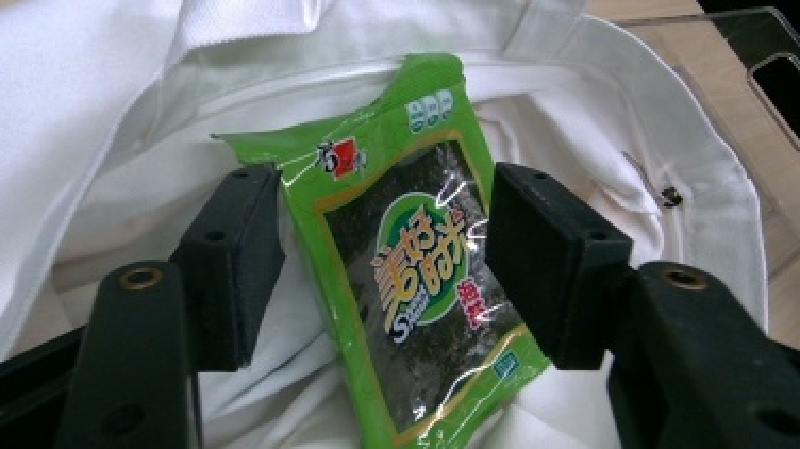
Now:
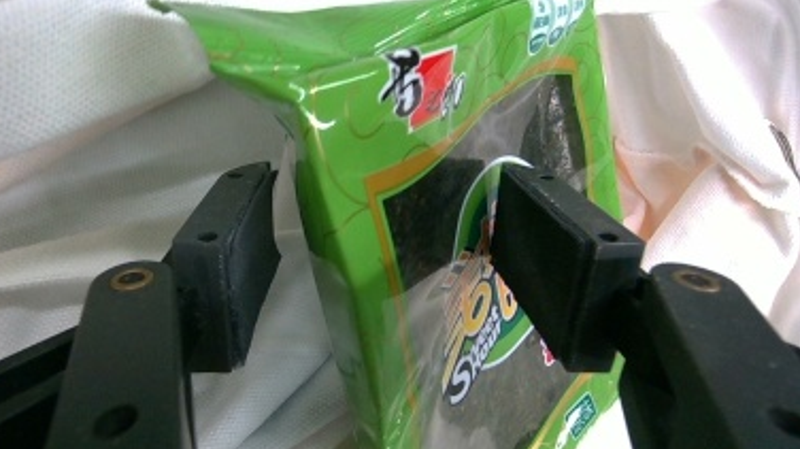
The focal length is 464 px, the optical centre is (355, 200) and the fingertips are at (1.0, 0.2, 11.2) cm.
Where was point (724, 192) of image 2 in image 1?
[605, 205]
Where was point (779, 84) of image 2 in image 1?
[632, 127]
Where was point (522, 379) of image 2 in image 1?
[453, 336]
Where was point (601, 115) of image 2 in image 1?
[486, 162]
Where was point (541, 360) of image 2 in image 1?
[467, 325]
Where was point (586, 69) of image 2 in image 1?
[469, 135]
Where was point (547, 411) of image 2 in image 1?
[479, 361]
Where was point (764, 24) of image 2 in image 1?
[611, 89]
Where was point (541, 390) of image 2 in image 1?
[471, 345]
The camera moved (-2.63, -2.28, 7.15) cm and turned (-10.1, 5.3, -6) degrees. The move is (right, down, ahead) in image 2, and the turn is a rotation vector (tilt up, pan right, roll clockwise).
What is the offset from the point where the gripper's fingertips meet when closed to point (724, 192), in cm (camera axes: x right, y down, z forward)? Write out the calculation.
Same point in image 1: (605, 205)
Lens distortion: small
With the camera's turn undone = (605, 205) rotated by (10.1, -5.3, 6) degrees = (556, 147)
Shift in x = 556 - 724 = -168 px
Pixels from centre = 556 - 355 = 201 px
Depth = (focal length * move right - pixels from centre * move ahead) / shift = (464 * (-2.63) - 201 * 7.15) / (-168) = (-1220.32 - 1437.15) / (-168) = -2657.47 / (-168) = 15.8 cm
Right of the camera = (x - centre x) * depth / focal length = (724 - 355) * 15.8 / 464 = 12.6 cm
Down from the camera = (y - centre y) * depth / focal length = (192 - 200) * 15.8 / 464 = -0.3 cm
Offset = (right, down, depth) - fingertips = (12.6, -0.3, 15.8) - (1.0, 0.2, 11.2) = (11.6, -0.5, 4.6) cm
Between the fingers? no
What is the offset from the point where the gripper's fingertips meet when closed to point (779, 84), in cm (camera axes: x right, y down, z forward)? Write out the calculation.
Same point in image 1: (632, 127)
Lens distortion: small
With the camera's turn undone = (632, 127) rotated by (10.1, -5.3, 6) degrees = (596, 73)
Shift in x = 596 - 779 = -183 px
Pixels from centre = 596 - 355 = 241 px
Depth = (focal length * move right - pixels from centre * move ahead) / shift = (464 * (-2.63) - 241 * 7.15) / (-183) = (-1220.32 - 1723.15) / (-183) = -2943.47 / (-183) = 16.1 cm
Right of the camera ≈ 14.9 cm
Down from the camera ≈ -4.1 cm
Offset = (right, down, depth) - fingertips = (14.9, -4.1, 16.1) - (1.0, 0.2, 11.2) = (13.9, -4.3, 4.9) cm
Between the fingers? no
